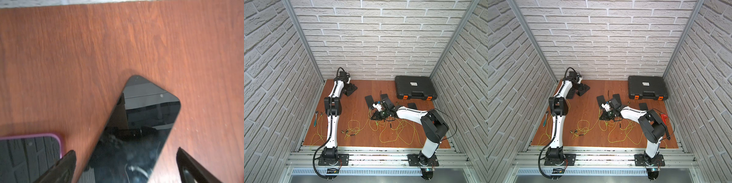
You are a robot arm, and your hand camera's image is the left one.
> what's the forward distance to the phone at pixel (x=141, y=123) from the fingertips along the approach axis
38 mm.
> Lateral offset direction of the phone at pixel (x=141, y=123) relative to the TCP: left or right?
Right.
